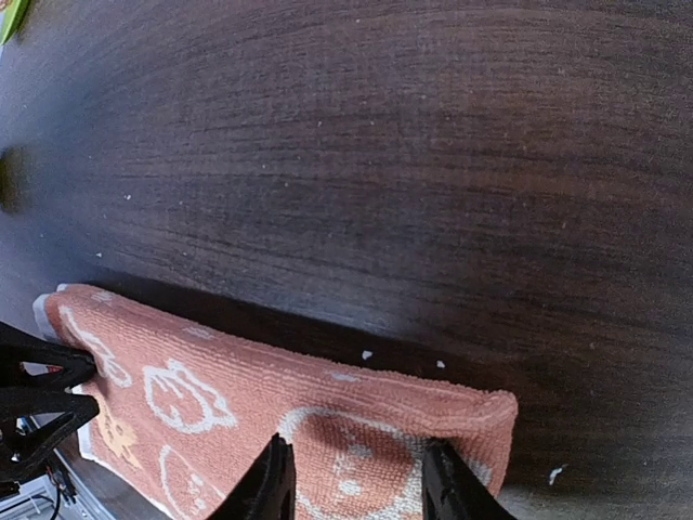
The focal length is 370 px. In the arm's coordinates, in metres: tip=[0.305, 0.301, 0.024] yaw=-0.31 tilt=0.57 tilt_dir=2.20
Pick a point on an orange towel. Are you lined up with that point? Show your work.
Orange towel: at (193, 398)
Where the gripper would land: (357, 454)
Gap right in the picture ~ -0.069 m
Gap up in the picture ~ 0.000 m
Picture right, in the arm's axes = (cos(yaw), sin(yaw)) = (cos(-0.31), sin(-0.31)) = (0.952, -0.305)
Picture up, in the arm's axes = (-sin(yaw), cos(yaw)) = (0.305, 0.952)
Move = gap right * picture right + gap up * picture up = -0.069 * (0.952, -0.305) + 0.000 * (0.305, 0.952) = (-0.066, 0.021) m
New position = tip + move = (0.305, 0.301) + (-0.066, 0.021) = (0.239, 0.322) m
Distance to move = sqrt((-0.066)**2 + 0.021**2) = 0.069 m
Lined up (within 0.02 m)? 0.069 >= 0.02, so no
